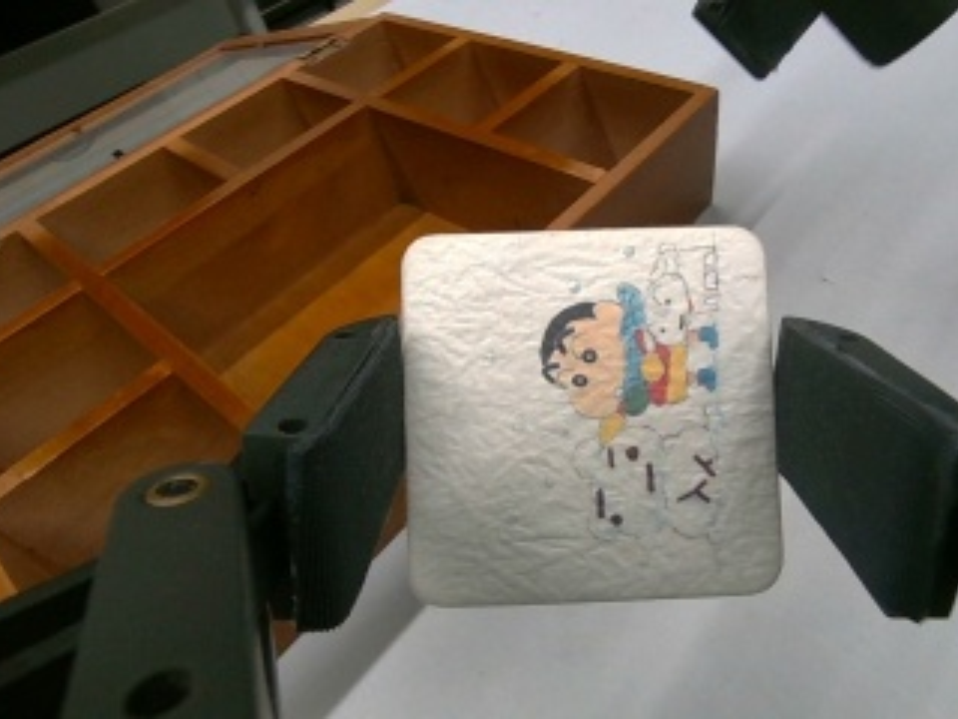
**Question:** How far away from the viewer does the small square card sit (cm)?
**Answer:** 9.4 cm.

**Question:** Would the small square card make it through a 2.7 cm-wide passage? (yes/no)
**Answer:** No.

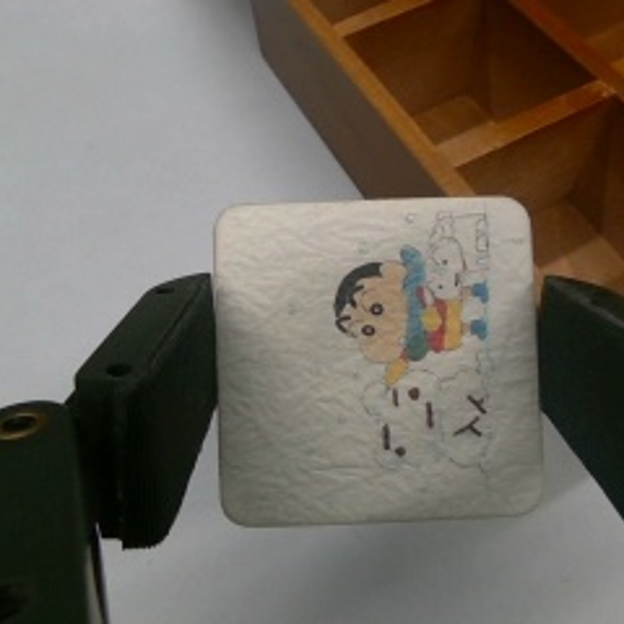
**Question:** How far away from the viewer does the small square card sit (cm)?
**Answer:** 9.2 cm.

